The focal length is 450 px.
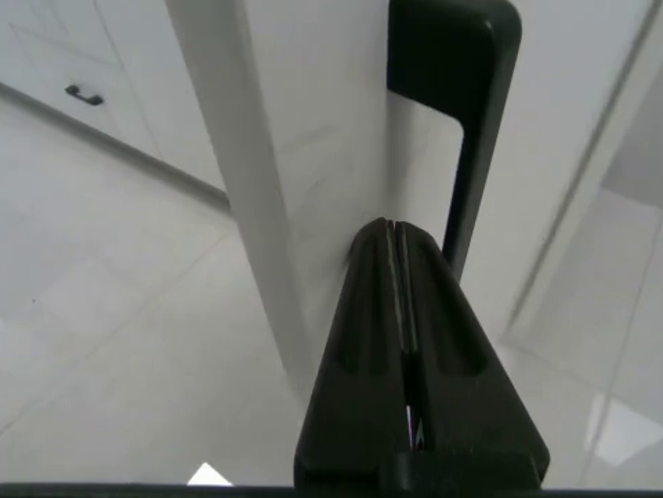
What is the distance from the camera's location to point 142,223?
109.1 cm

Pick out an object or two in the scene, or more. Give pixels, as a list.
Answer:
- door (265, 206)

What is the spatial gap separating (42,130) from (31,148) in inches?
3.79

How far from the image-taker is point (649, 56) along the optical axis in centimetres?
35.3

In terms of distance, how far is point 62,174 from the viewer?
1.25m

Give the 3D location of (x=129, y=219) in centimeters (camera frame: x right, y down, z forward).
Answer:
(-47.8, -7.0, 110.3)

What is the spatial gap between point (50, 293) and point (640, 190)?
1.31m

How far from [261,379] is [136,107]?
57.2cm

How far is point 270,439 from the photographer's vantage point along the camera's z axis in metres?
0.72

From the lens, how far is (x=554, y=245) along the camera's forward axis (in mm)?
517

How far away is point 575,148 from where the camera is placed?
0.42 meters

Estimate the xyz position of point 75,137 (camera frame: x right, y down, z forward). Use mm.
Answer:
(-748, -326, 1366)

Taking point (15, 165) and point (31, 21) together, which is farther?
point (15, 165)

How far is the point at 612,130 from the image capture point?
397 mm

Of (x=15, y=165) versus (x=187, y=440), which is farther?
(x=15, y=165)

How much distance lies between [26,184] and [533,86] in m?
1.29

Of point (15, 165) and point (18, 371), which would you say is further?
point (15, 165)

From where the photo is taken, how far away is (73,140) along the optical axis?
1362mm
